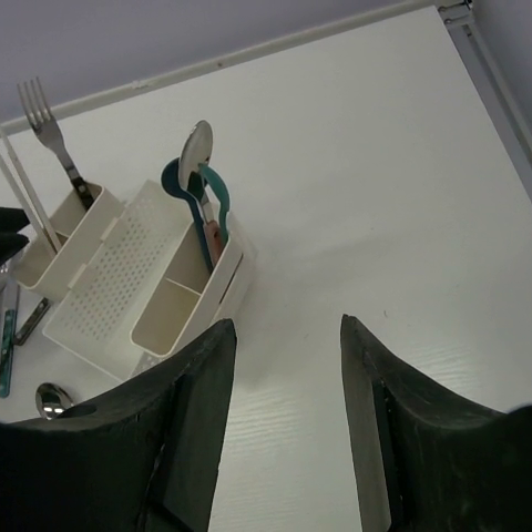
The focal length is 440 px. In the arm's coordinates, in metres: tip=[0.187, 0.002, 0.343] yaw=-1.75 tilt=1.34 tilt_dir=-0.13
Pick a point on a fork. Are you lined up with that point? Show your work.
Fork: pixel (38, 111)
Where the gripper would land, going straight down: (368, 429)
Gap right in the picture ≈ -0.280 m
Gap up in the picture ≈ 0.279 m
Picture right, in the arm's axes = (cos(yaw), sin(yaw)) = (cos(-1.75), sin(-1.75)) = (-0.178, -0.984)
Picture up, in the arm's axes = (-sin(yaw), cos(yaw)) = (0.984, -0.178)
Move = gap right · picture right + gap up · picture up = -0.280 · (-0.178, -0.984) + 0.279 · (0.984, -0.178) = (0.324, 0.226) m
New position = tip + move = (0.187, 0.002) + (0.324, 0.226) = (0.511, 0.228) m
Length of the move = √(0.324² + 0.226²) = 0.395 m
Lined up (within 0.02 m)? 0.395 ≥ 0.02, so no
